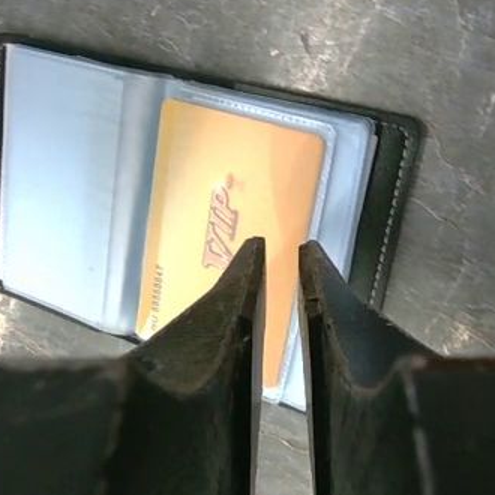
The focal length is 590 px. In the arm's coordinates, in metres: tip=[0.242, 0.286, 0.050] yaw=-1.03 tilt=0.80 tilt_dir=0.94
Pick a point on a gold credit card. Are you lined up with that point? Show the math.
Gold credit card: at (236, 177)
Where the gripper would land if lowered straight down: (314, 228)
Offset right in the image ≈ -0.025 m
Offset up in the image ≈ 0.015 m
Image right, in the arm's axes = (cos(yaw), sin(yaw)) = (cos(-1.03), sin(-1.03)) = (0.515, -0.857)
Image up, in the arm's axes = (-sin(yaw), cos(yaw)) = (0.857, 0.515)
Move = offset right * image right + offset up * image up = -0.025 * (0.515, -0.857) + 0.015 * (0.857, 0.515) = (0.000, 0.029) m
Target = tip + move = (0.242, 0.286) + (0.000, 0.029) = (0.242, 0.315) m
Length of the move = sqrt(0.000^2 + 0.029^2) = 0.029 m
Lined up (within 0.02 m)? 0.029 >= 0.02, so no
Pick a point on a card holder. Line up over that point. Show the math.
Card holder: at (66, 159)
Where the gripper would land if lowered straight down: (314, 228)
Offset right in the image ≈ -0.094 m
Offset up in the image ≈ 0.017 m
Image right, in the arm's axes = (cos(yaw), sin(yaw)) = (cos(-1.03), sin(-1.03)) = (0.515, -0.857)
Image up, in the arm's axes = (-sin(yaw), cos(yaw)) = (0.857, 0.515)
Move = offset right * image right + offset up * image up = -0.094 * (0.515, -0.857) + 0.017 * (0.857, 0.515) = (-0.034, 0.089) m
Target = tip + move = (0.242, 0.286) + (-0.034, 0.089) = (0.208, 0.375) m
Length of the move = sqrt((-0.034)^2 + 0.089^2) = 0.095 m
Lined up before moving (within 0.02 m)? 0.095 >= 0.02, so no
